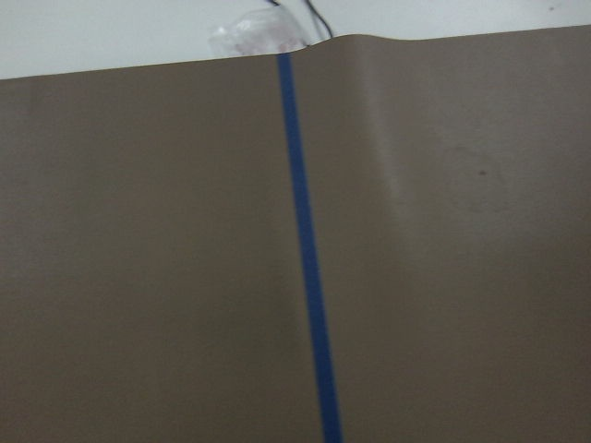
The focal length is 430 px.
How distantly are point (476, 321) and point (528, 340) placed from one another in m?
0.031

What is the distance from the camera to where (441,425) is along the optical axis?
0.233 m

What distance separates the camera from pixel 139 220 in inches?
10.91

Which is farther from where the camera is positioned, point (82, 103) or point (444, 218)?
point (82, 103)

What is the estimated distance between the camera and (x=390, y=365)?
0.243 meters

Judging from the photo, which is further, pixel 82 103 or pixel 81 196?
pixel 82 103

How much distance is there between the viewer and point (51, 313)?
26.0cm

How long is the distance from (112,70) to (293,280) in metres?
0.209

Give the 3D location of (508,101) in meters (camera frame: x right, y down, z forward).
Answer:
(0.148, -0.085, 0.297)

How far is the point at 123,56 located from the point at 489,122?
309 mm

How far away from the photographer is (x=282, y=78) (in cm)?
31.0

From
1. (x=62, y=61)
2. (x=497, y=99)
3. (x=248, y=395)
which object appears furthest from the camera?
(x=62, y=61)

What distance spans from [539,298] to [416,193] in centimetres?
9.6

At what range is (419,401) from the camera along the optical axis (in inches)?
9.33

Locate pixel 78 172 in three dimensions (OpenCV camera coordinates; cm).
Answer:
(-14.7, -3.5, 29.0)

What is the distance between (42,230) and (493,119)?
309 mm

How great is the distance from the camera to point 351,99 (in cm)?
30.2

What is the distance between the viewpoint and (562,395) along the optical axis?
237mm

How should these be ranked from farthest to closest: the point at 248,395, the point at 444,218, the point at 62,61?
the point at 62,61, the point at 444,218, the point at 248,395

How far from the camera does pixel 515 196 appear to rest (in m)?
0.275

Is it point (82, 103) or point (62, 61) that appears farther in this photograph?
point (62, 61)

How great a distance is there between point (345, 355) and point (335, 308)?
27 millimetres

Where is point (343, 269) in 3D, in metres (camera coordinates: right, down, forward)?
(0.029, 0.028, 0.262)
